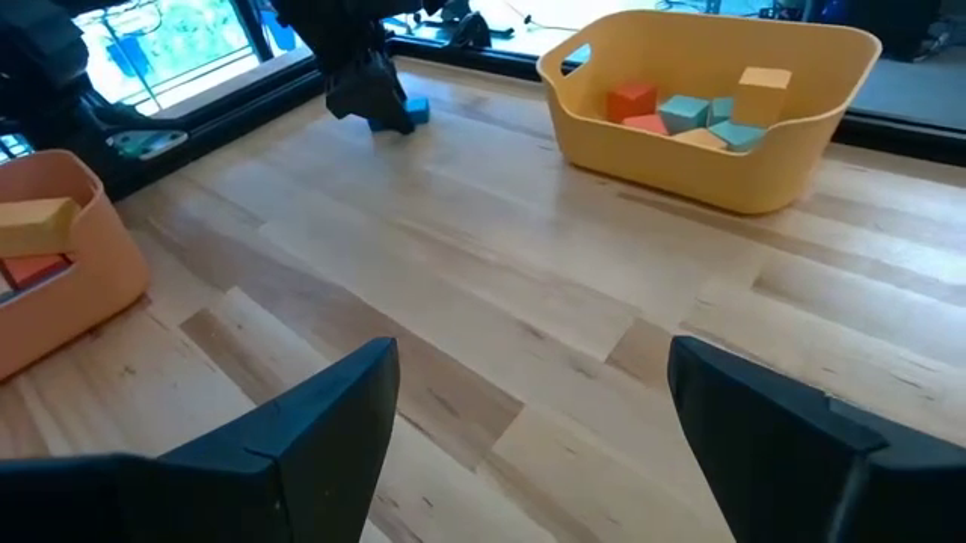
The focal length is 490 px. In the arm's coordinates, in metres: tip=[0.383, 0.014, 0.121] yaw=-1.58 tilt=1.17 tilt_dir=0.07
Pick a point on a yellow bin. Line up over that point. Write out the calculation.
Yellow bin: at (686, 52)
Going straight down, the gripper lands: below the picture
Gap right in the picture: about 0.134 m
Gap up in the picture: about 0.354 m
Picture right, in the arm's axes = (cos(yaw), sin(yaw)) = (cos(-1.58), sin(-1.58)) = (-0.009, -1.000)
Picture up, in the arm's axes = (-sin(yaw), cos(yaw)) = (1.000, -0.009)
Move = gap right * picture right + gap up * picture up = 0.134 * (-0.009, -1.000) + 0.354 * (1.000, -0.009) = (0.353, -0.137) m
Target = tip + move = (0.383, 0.014) + (0.353, -0.137) = (0.736, -0.123) m
Distance to move = sqrt(0.353^2 + (-0.137)^2) = 0.379 m
Already lined up (within 0.02 m)? 0.379 >= 0.02, so no
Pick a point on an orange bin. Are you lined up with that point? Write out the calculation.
Orange bin: at (58, 308)
Going straight down, the gripper lands: below the picture
Gap right in the picture: about -0.308 m
Gap up in the picture: about 0.139 m
Picture right, in the arm's axes = (cos(yaw), sin(yaw)) = (cos(-1.58), sin(-1.58)) = (-0.009, -1.000)
Picture up, in the arm's axes = (-sin(yaw), cos(yaw)) = (1.000, -0.009)
Move = gap right * picture right + gap up * picture up = -0.308 * (-0.009, -1.000) + 0.139 * (1.000, -0.009) = (0.142, 0.307) m
Target = tip + move = (0.383, 0.014) + (0.142, 0.307) = (0.525, 0.321) m
Distance to move = sqrt(0.142^2 + 0.307^2) = 0.338 m
Lined up (within 0.02 m)? 0.338 >= 0.02, so no
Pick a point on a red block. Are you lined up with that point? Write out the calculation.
Red block: at (631, 98)
Going straight down, the gripper lands: below the picture
Gap right in the picture: about 0.085 m
Gap up in the picture: about 0.330 m
Picture right, in the arm's axes = (cos(yaw), sin(yaw)) = (cos(-1.58), sin(-1.58)) = (-0.009, -1.000)
Picture up, in the arm's axes = (-sin(yaw), cos(yaw)) = (1.000, -0.009)
Move = gap right * picture right + gap up * picture up = 0.085 * (-0.009, -1.000) + 0.330 * (1.000, -0.009) = (0.329, -0.088) m
Target = tip + move = (0.383, 0.014) + (0.329, -0.088) = (0.712, -0.074) m
Distance to move = sqrt(0.329^2 + (-0.088)^2) = 0.341 m
Lined up (within 0.02 m)? 0.341 >= 0.02, so no
